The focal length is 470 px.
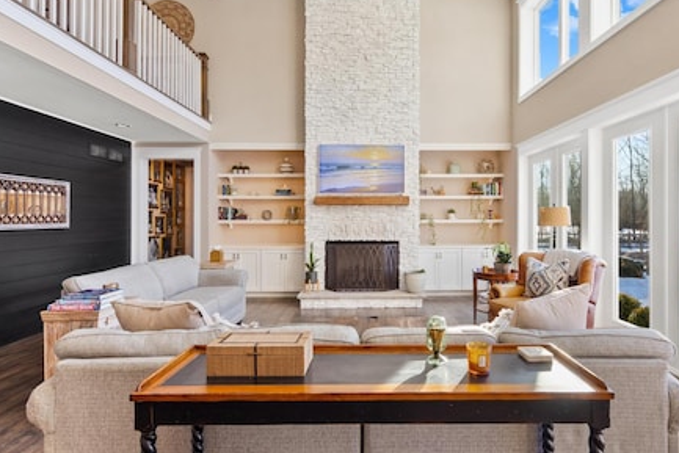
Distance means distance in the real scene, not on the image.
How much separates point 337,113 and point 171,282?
3569 mm

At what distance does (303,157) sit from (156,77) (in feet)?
9.06

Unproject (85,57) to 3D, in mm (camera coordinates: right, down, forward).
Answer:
(-2022, -1362, 3840)

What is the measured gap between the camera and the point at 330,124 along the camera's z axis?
7.00 meters

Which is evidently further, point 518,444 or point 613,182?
point 613,182

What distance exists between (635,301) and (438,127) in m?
3.97

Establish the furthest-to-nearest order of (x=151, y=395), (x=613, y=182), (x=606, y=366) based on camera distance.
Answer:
(x=613, y=182), (x=606, y=366), (x=151, y=395)

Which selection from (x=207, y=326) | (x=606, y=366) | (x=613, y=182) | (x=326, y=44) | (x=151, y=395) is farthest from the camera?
(x=326, y=44)

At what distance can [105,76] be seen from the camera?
420 centimetres

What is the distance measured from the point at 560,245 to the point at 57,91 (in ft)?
19.0

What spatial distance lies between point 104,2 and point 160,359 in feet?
12.7

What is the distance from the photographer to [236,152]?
7.71m

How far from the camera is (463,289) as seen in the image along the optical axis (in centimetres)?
728

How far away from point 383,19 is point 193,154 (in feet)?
11.7

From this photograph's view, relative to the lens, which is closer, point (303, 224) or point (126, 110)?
point (126, 110)

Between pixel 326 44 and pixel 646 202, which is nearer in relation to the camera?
pixel 646 202

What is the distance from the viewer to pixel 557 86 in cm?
547

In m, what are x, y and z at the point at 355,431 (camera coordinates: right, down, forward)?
(0.07, 0.79, 1.83)

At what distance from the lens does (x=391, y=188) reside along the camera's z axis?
7.00m

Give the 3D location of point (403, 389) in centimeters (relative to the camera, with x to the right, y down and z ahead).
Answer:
(20, 49, 141)

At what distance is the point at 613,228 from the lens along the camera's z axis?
459cm

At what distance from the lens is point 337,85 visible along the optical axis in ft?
22.9

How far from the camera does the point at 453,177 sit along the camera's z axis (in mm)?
7539
